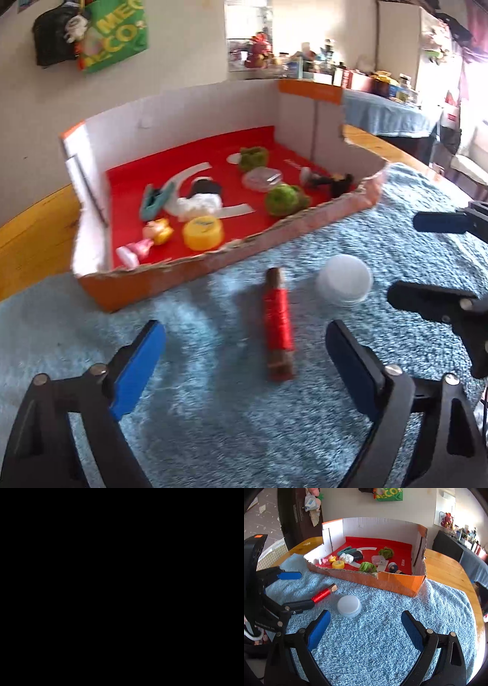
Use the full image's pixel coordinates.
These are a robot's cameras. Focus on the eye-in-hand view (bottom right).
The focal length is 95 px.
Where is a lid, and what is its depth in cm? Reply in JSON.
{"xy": [349, 605], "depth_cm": 13.5}
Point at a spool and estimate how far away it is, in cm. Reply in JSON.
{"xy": [321, 594], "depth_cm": 15.4}
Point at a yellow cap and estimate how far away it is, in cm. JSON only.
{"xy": [338, 564], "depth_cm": 19.7}
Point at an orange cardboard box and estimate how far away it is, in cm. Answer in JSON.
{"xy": [396, 582], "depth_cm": 13.0}
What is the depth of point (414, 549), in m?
0.229
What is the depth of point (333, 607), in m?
0.146
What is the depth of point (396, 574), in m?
0.116
